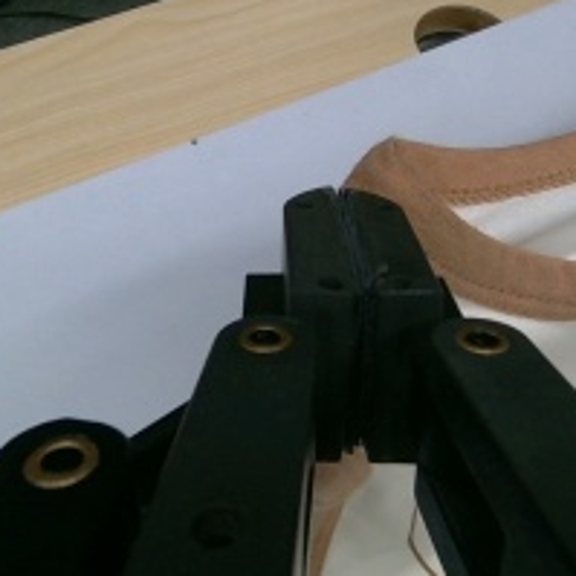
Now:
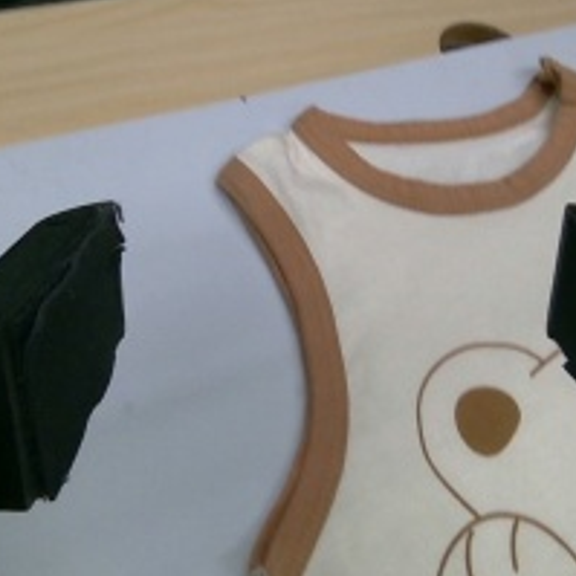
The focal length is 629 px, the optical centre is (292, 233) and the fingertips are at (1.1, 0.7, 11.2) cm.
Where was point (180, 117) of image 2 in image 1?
[125, 175]
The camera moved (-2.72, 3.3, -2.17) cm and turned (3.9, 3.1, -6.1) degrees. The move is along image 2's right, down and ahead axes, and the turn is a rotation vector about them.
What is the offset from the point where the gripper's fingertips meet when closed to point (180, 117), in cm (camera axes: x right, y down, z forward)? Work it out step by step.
Same point in image 1: (125, 175)
Lens distortion: small
Corrected for the turn = (125, 175) rotated by (-3.9, -3.1, 6.1) degrees = (94, 198)
Shift in x = 94 - 180 = -86 px
Pixels from centre = 94 - 292 = -198 px
Depth = (focal length * move right - pixels from centre * move ahead) / shift = (629 * (-2.72) - (-198) * (-2.17)) / (-86) = (-1710.88 - 429.66) / (-86) = -2140.54 / (-86) = 24.9 cm
Right of the camera = (x - centre x) * depth / focal length = (180 - 292) * 24.9 / 629 = -4.4 cm
Down from the camera = (y - centre y) * depth / focal length = (117 - 233) * 24.9 / 629 = -4.6 cm
From the fingertips = (right, down, depth) - fingertips = (-4.4, -4.6, 24.9) - (1.1, 0.7, 11.2) = (-5.5, -5.3, 13.7) cm
Between the fingers? no
